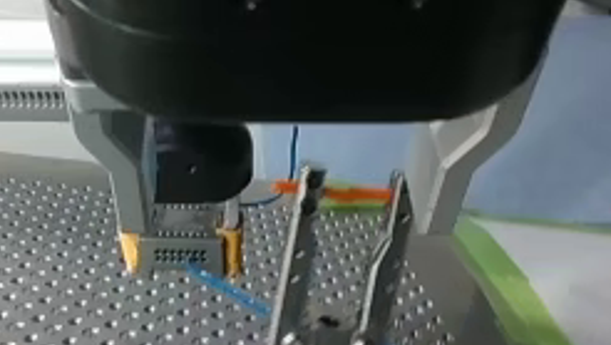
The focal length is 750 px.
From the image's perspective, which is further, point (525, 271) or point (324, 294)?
point (525, 271)

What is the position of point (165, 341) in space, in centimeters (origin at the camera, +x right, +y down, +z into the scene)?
(-7.7, 9.3, 40.9)

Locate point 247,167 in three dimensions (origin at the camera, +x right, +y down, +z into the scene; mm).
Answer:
(-30, -3, 381)

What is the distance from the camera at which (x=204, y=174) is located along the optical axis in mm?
366

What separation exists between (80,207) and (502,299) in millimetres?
310

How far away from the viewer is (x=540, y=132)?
2.833 ft

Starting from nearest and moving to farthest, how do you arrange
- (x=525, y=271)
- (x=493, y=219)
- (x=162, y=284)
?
(x=162, y=284) < (x=525, y=271) < (x=493, y=219)

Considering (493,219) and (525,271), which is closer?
(525,271)

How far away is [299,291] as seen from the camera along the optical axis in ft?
0.656

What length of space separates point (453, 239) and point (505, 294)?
90 millimetres

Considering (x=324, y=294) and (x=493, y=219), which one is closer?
(x=324, y=294)

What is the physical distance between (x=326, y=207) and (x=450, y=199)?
478mm

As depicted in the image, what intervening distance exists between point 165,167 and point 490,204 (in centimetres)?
45.4

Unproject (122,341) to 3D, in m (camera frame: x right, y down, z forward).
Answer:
(-0.098, 0.091, 0.398)

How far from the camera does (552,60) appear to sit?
1019 mm

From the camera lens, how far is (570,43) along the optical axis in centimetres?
106.7

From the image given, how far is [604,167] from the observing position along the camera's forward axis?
81.9 centimetres

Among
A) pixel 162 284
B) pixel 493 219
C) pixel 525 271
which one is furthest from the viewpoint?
pixel 493 219

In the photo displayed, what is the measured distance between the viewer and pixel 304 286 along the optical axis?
0.201m

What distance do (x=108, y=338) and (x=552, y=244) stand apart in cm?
40.6

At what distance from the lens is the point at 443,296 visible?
51.9cm

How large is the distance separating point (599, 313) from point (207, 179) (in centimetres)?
31.9

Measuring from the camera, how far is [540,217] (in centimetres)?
74.0
